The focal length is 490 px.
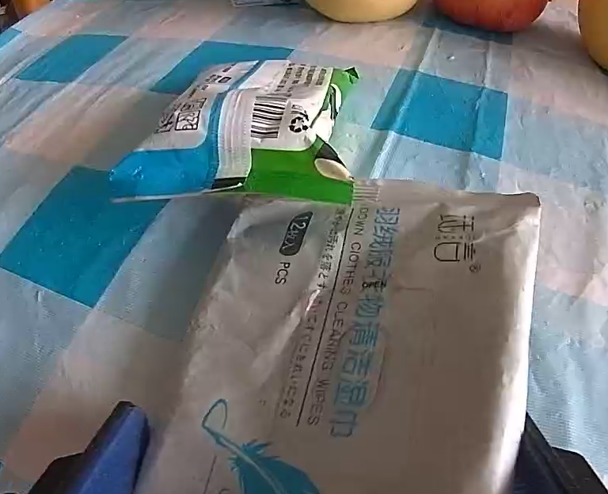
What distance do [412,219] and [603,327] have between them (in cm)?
7.1

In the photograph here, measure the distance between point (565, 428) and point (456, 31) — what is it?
22.8cm

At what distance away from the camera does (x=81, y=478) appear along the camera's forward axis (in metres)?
0.08

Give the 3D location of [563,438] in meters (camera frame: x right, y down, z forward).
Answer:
(0.069, 0.050, 0.109)

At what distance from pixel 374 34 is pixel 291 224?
0.530 ft

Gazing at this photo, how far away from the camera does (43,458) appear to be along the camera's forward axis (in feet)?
0.36

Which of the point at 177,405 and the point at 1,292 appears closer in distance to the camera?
the point at 177,405

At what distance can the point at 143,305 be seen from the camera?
14.2cm

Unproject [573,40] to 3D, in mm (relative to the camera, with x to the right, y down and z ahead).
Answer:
(169, -134, 255)

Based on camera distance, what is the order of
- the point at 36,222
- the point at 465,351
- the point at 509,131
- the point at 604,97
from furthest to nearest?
the point at 604,97 > the point at 509,131 > the point at 36,222 > the point at 465,351

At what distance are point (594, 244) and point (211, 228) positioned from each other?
0.441 ft

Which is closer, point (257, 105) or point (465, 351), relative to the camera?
point (465, 351)

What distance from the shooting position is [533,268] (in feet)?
0.38

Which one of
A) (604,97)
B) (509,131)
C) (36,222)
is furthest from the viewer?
(604,97)

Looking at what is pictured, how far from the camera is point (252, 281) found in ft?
0.43

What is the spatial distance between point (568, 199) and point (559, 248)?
27 millimetres

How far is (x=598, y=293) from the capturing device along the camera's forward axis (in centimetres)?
13.8

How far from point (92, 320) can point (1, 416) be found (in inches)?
1.68

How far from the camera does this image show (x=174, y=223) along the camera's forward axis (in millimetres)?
163

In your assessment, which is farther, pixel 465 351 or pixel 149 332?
pixel 149 332

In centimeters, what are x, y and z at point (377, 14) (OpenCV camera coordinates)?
(4.0, -13.0, 24.7)

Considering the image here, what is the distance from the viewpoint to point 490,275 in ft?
0.38

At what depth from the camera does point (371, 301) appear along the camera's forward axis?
0.12 m
